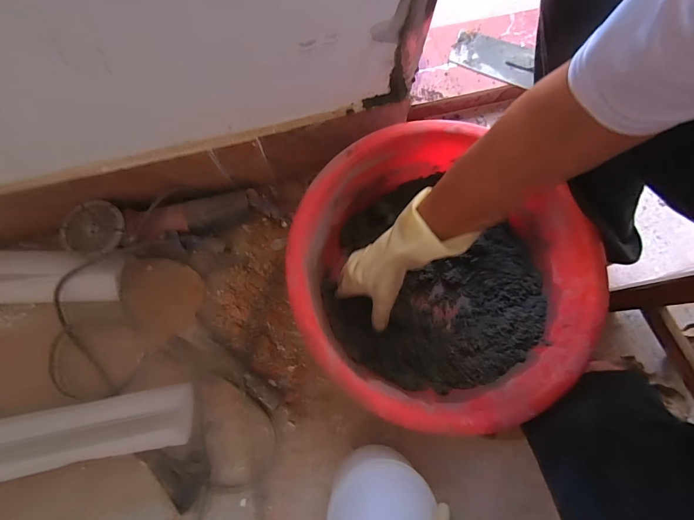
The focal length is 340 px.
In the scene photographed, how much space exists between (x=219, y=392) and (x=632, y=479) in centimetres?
53.9

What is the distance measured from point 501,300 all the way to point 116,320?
2.195 ft

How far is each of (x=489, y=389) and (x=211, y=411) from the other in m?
0.442

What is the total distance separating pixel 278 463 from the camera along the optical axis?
0.546 metres

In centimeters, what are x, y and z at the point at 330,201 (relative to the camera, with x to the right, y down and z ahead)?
(-2.6, -9.1, 53.0)

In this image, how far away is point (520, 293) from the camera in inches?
22.70

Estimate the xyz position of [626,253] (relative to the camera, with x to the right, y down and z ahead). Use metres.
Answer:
(0.425, -0.010, 0.517)

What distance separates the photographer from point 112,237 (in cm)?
54.4

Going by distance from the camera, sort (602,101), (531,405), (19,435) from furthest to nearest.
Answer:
(19,435)
(531,405)
(602,101)

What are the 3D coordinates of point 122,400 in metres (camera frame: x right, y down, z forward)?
(-0.354, 0.222, 0.536)

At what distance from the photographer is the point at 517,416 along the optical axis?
42.1 cm

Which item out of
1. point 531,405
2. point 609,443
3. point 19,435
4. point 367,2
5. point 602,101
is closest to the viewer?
point 602,101

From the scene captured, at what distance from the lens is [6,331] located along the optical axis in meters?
0.595

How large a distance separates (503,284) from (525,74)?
440 mm

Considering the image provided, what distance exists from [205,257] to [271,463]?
0.367m

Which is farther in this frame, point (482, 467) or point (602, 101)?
point (482, 467)

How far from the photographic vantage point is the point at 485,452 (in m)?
0.556

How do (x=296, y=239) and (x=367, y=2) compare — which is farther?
(x=296, y=239)

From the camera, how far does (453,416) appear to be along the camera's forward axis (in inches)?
16.93

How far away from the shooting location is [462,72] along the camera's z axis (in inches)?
27.24

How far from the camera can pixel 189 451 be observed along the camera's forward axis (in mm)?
543

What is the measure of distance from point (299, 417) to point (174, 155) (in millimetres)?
457
